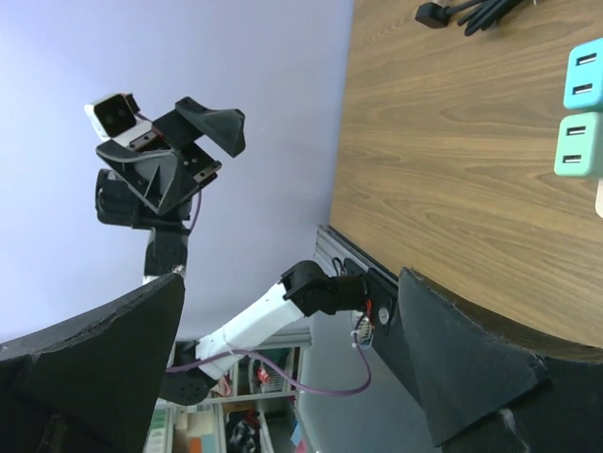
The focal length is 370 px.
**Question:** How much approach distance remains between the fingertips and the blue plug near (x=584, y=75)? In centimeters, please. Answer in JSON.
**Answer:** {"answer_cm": 13.9}

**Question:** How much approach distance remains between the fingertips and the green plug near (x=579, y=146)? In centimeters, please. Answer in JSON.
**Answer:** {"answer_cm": 10.7}

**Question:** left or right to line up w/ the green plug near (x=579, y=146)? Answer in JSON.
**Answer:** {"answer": "right"}

